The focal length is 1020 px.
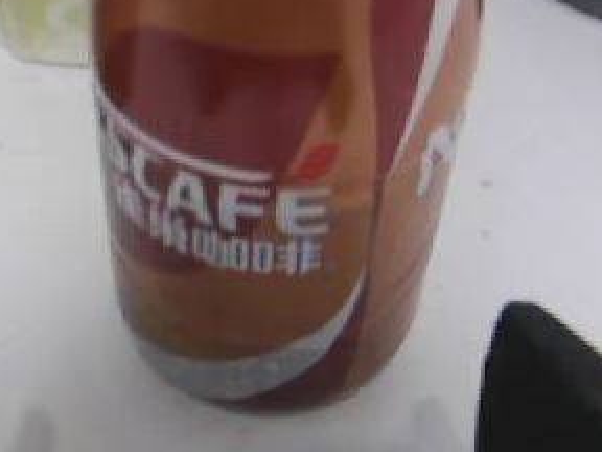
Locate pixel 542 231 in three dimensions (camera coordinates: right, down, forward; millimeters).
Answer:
(48, 1, 211)

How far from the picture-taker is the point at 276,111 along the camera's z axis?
0.410 ft

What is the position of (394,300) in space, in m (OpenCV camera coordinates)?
(0.015, 0.012, 0.165)

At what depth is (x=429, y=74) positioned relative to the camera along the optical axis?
0.432ft

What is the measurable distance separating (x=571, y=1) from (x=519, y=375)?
0.539 feet

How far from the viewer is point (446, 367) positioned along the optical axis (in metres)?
0.188

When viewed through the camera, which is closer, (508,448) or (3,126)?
(508,448)

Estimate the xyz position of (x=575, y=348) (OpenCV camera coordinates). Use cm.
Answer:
(2.8, 1.3, 10.9)

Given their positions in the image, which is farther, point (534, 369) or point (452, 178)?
point (452, 178)

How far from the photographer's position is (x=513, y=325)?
11.6cm

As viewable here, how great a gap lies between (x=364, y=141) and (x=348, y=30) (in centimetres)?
1.7

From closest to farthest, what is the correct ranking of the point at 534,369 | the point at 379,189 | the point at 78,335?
the point at 534,369 < the point at 379,189 < the point at 78,335

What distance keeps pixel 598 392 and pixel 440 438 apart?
8.3 cm

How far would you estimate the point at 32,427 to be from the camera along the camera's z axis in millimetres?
175

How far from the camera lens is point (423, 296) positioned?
19.9 centimetres

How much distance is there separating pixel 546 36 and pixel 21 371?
147 millimetres

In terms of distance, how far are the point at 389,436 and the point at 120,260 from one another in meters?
0.055

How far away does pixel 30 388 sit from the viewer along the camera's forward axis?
0.179m

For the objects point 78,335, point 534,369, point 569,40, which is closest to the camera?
point 534,369

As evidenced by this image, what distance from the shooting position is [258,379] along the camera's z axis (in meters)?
0.167

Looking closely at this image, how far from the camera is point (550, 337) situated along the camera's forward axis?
0.363 feet
